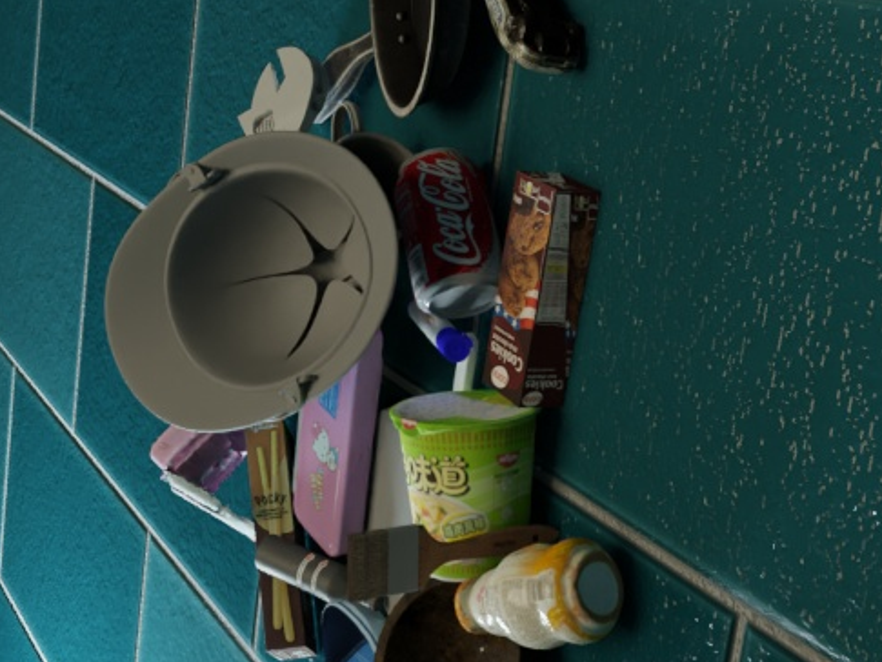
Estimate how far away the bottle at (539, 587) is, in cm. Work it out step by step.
Edges: (454, 608), (623, 585)
Real span across the view: about 10.3 cm
Span in pixels = sqrt((623 - 454)^2 + (608 - 585)^2) = 171 px
Focal length: about 1670 px
Distance from the camera = focal length * real span / span in pixels = 1670 * 10.3 / 171 = 100.6 cm
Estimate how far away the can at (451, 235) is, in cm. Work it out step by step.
Edges: (431, 149), (465, 320)
Real span across the view: about 11.8 cm
Span in pixels = sqrt((465 - 431)^2 + (320 - 149)^2) = 174 px
Distance from the camera = focal length * real span / span in pixels = 1670 * 11.8 / 174 = 113.3 cm
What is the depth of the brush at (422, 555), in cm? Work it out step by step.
Edges: (345, 573), (555, 528)
Real span across the view: about 13.3 cm
Span in pixels = sqrt((555 - 345)^2 + (573 - 528)^2) = 215 px
Distance from the camera = focal length * real span / span in pixels = 1670 * 13.3 / 215 = 103.3 cm
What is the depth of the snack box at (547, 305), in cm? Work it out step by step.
Edges: (558, 173), (517, 404)
Real span across the view: about 14.8 cm
Span in pixels = sqrt((558 - 517)^2 + (404 - 173)^2) = 235 px
Distance from the camera = focal length * real span / span in pixels = 1670 * 14.8 / 235 = 105.2 cm
